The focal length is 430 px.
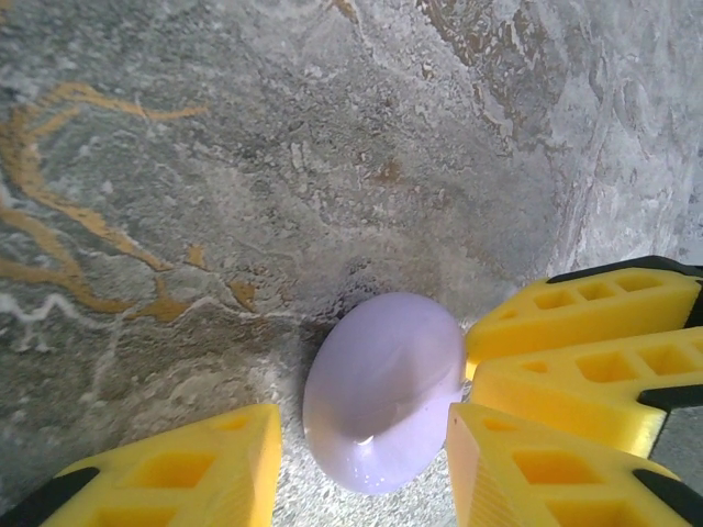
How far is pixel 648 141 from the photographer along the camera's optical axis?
28.6 centimetres

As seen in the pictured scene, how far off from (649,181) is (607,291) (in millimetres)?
240

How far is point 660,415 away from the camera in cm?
7.7

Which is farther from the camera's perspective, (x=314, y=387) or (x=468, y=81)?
(x=468, y=81)

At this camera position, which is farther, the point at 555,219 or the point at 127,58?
the point at 555,219

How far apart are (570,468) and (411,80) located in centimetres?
9.1

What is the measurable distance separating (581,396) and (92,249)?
0.302ft

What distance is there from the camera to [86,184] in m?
0.063

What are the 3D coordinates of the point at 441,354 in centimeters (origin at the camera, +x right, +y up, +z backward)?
(2.0, -2.2, -10.4)

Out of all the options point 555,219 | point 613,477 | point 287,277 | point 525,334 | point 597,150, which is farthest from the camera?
point 597,150

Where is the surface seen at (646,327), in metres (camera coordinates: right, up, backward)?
(0.079, -0.017, -0.116)

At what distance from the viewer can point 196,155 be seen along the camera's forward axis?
7.4cm

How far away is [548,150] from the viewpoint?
0.175 m

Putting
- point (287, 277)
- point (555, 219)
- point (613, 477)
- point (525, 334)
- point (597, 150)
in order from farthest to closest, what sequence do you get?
point (597, 150)
point (555, 219)
point (525, 334)
point (287, 277)
point (613, 477)

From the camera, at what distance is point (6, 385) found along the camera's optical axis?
60 mm

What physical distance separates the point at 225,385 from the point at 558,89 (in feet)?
0.543

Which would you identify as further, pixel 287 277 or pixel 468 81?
pixel 468 81

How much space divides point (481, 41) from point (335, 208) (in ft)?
0.242

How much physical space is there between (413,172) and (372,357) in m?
0.051

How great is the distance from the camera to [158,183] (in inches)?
2.76

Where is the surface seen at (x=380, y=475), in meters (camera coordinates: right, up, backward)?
(0.006, -0.050, -0.101)

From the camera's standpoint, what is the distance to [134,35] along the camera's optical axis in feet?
0.209

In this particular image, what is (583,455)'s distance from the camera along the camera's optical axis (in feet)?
0.222
